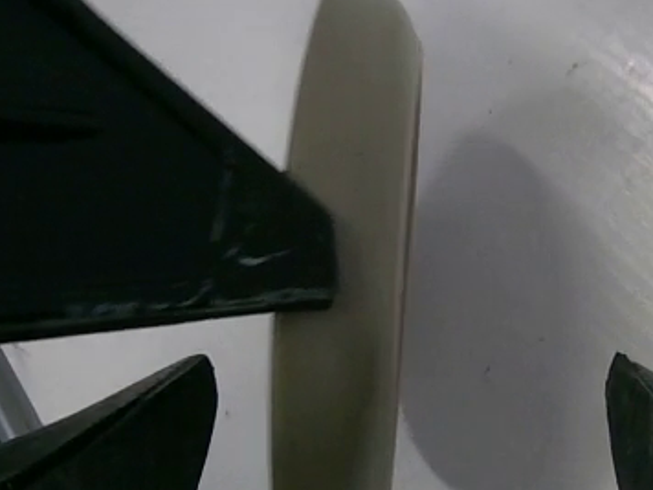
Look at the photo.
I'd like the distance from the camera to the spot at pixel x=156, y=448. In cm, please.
12.0 centimetres.
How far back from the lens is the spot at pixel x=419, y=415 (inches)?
9.5 inches.
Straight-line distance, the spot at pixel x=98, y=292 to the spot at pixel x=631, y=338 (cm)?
16.4 centimetres.
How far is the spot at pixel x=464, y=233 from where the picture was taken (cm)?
24.0 centimetres.
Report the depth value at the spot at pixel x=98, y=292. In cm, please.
9.0 centimetres.
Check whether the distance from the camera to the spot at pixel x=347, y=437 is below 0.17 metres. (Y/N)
Y.
